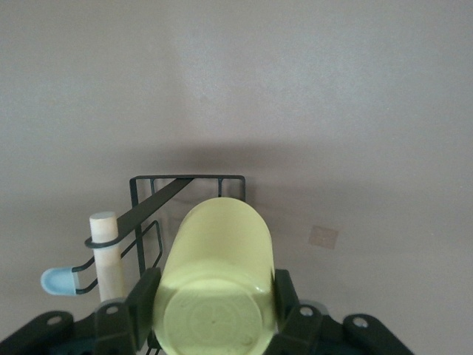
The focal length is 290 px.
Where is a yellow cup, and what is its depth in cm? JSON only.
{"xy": [214, 308], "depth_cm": 12.5}
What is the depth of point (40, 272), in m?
0.374
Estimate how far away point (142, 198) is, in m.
0.335
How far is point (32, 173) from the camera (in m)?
0.346
